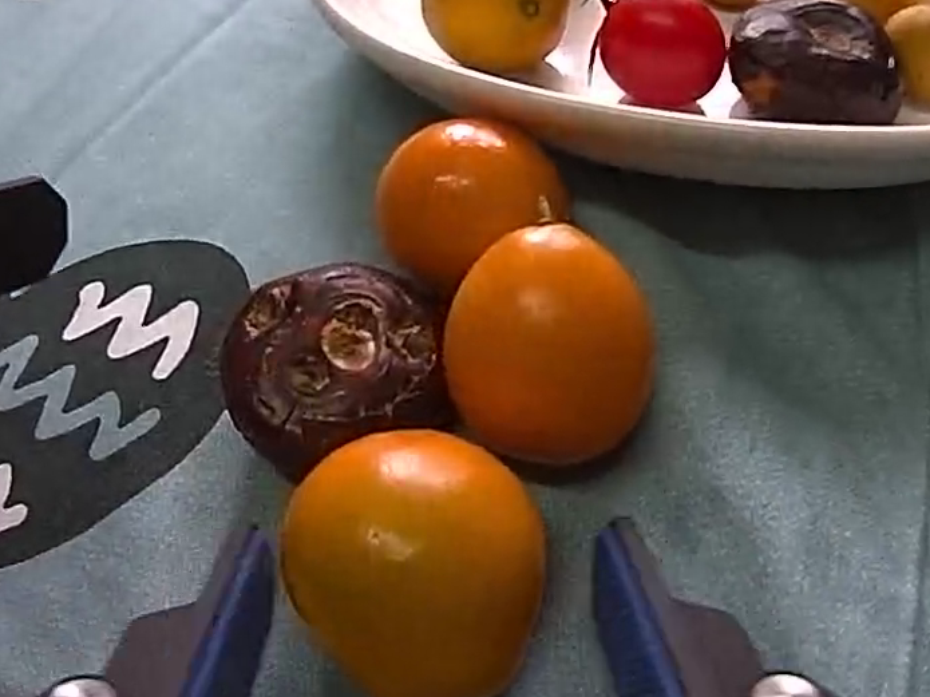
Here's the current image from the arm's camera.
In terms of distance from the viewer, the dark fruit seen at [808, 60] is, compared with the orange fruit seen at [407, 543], farther.
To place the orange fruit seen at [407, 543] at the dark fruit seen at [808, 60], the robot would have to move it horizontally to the right in the image.
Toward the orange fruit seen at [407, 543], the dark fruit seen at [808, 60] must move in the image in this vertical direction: down.
